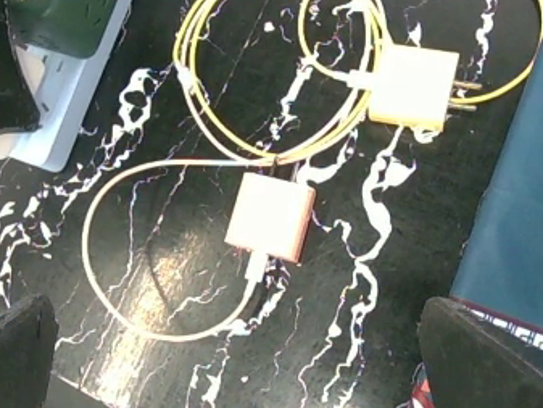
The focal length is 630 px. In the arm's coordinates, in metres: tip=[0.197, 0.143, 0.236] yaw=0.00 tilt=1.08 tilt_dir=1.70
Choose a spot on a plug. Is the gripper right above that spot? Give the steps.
Plug: pixel (271, 216)
Going straight down, the gripper lands at: (331, 336)
Error right in the image: about -0.028 m
Error up in the image: about 0.065 m
Image right, in the arm's axes = (cos(yaw), sin(yaw)) = (cos(0.00), sin(0.00)) = (1.000, 0.000)
Image up, in the arm's axes = (-sin(yaw), cos(yaw)) = (0.000, 1.000)
Move = error right * image right + error up * image up = -0.028 * (1.000, 0.000) + 0.065 * (0.000, 1.000) = (-0.028, 0.065) m
Target = tip + move = (0.197, 0.143) + (-0.028, 0.065) = (0.169, 0.208) m
Length of the move = sqrt((-0.028)^2 + 0.065^2) = 0.071 m
Lined up (within 0.02 m)? 0.071 >= 0.02, so no
